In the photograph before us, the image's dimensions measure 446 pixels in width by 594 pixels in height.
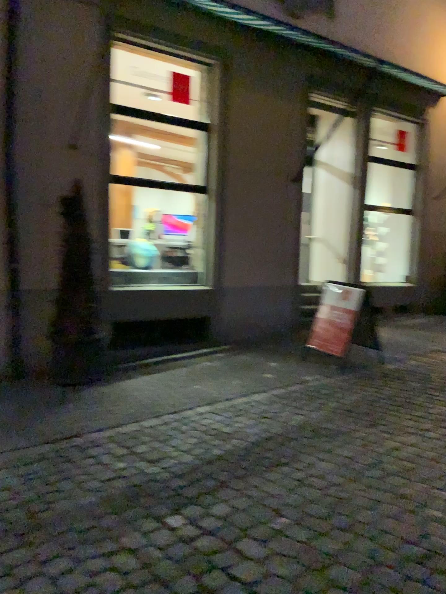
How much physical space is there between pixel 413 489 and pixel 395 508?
0.88ft

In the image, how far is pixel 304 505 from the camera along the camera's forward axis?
2730mm

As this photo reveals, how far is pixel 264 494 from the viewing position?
114 inches

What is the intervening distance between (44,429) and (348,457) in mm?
2459

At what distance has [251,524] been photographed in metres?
2.58

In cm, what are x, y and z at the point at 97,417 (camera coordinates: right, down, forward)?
(-110, 112, 434)

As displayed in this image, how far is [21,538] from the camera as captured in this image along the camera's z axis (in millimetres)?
2525

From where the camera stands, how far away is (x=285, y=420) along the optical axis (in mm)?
4188

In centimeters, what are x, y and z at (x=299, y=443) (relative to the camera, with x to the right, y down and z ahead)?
(58, 113, 366)

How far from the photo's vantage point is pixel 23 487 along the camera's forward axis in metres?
3.12

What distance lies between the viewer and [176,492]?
117 inches

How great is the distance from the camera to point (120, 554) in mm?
2357

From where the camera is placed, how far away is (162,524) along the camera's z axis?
262 cm

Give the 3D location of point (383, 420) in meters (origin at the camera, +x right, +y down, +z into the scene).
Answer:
(1.33, 1.07, 4.08)
